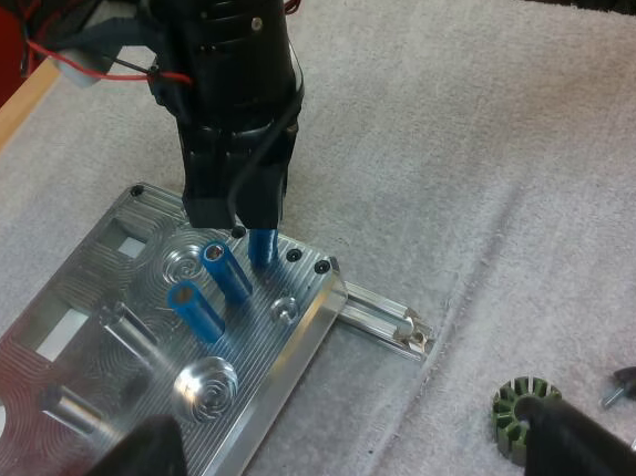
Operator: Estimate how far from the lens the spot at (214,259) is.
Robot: 40cm
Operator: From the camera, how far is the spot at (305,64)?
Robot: 62cm
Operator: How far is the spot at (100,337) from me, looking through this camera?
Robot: 44cm
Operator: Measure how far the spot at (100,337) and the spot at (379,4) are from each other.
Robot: 41cm
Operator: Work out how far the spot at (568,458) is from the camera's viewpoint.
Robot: 8cm
